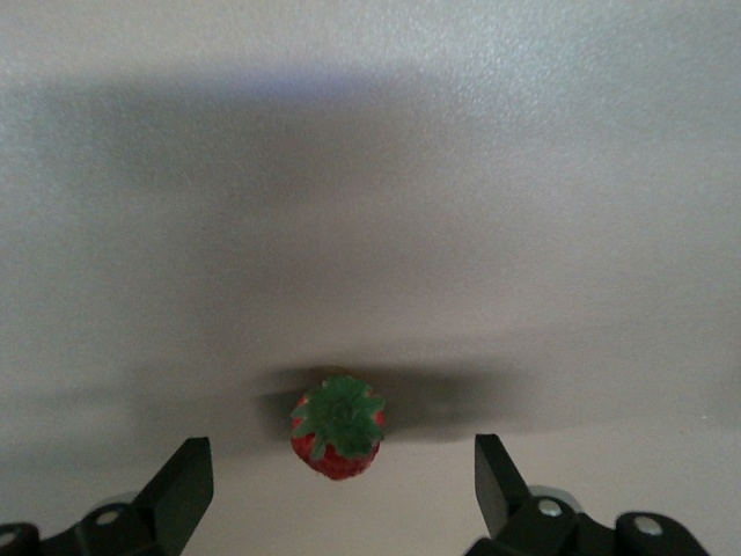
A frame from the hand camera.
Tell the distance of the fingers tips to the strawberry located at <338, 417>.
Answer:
approx. 28 mm
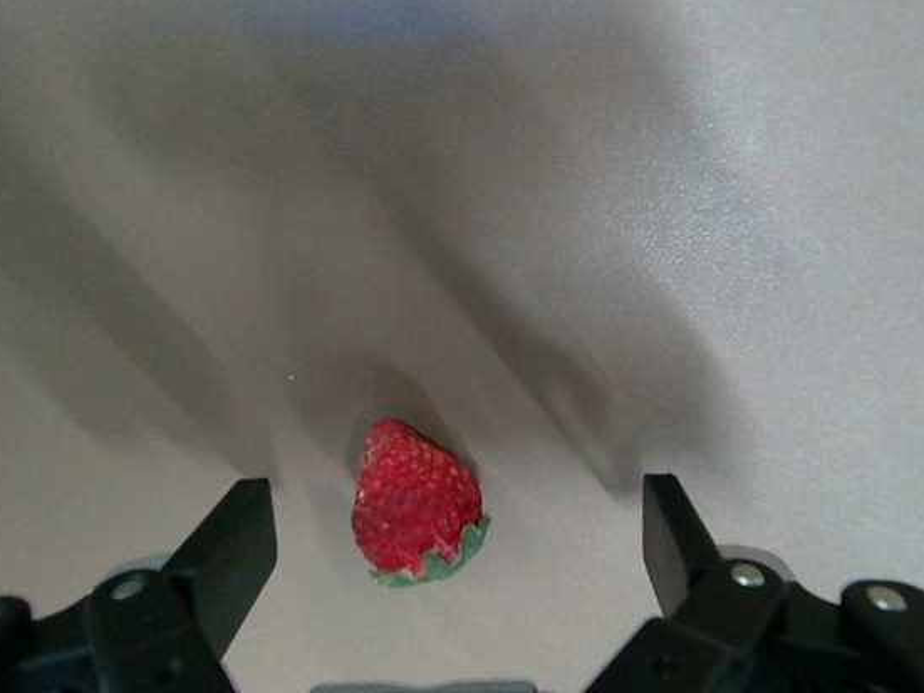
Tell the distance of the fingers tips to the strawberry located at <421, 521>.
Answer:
approx. 39 mm
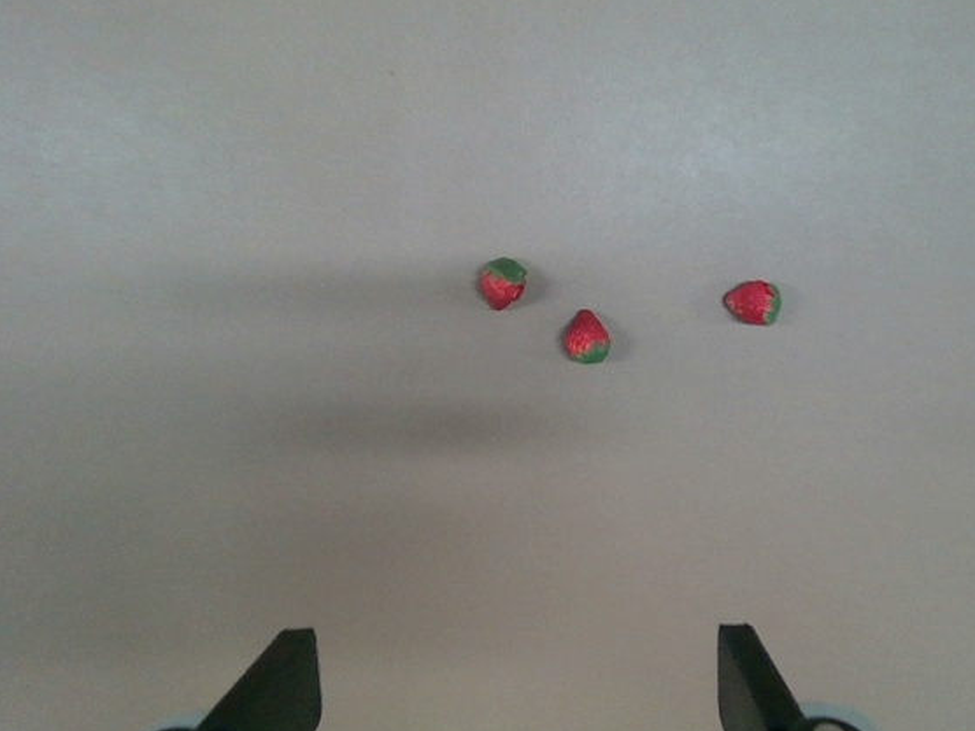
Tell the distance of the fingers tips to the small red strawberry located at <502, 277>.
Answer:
approx. 330 mm
